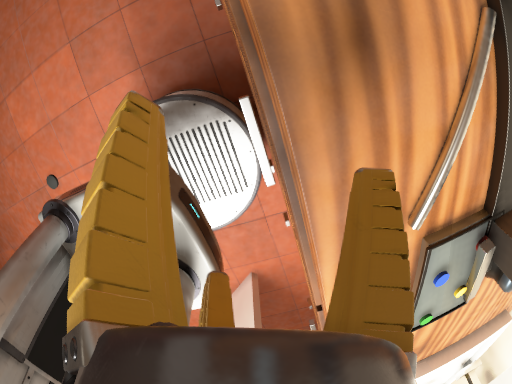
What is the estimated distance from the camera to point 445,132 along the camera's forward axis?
0.19 m

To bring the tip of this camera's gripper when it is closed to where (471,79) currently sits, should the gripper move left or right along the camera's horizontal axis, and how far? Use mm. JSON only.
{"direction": "right", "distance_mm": 201}

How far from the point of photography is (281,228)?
1.34 metres

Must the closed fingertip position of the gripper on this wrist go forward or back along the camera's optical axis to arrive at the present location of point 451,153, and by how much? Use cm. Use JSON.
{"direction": "forward", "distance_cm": 4.6}

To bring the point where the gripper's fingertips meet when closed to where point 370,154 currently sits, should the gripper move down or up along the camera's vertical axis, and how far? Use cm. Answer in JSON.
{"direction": "up", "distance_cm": 3.6}

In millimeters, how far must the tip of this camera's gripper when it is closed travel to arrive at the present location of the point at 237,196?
819

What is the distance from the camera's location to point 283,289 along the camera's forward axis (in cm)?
159.4

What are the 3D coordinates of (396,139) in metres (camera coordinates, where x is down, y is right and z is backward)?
(-0.045, 0.120, -0.188)

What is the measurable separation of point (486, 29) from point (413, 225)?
211 mm

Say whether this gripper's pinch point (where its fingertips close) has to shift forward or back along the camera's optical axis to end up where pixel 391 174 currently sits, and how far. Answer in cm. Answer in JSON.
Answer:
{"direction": "back", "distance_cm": 2.5}

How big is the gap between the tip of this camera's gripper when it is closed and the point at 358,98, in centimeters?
11.9

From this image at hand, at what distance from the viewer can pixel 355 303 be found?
62 mm

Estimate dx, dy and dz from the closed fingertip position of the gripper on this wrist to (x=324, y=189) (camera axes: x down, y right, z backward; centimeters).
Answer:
(-0.6, 6.4, -7.2)

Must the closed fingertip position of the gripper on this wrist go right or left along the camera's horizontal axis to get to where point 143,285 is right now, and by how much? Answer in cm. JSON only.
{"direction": "left", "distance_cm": 1.7}

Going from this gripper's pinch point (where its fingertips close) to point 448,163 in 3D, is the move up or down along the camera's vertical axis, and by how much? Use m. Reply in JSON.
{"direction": "up", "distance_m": 0.031}

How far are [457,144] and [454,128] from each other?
0.59 inches

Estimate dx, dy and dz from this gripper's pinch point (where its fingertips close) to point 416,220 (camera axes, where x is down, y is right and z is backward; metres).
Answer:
(0.024, 0.167, -0.080)

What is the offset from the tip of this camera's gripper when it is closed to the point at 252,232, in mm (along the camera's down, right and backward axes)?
(215, -13, -1211)

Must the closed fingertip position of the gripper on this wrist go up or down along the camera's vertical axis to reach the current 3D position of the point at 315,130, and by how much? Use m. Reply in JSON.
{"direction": "up", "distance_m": 0.051}
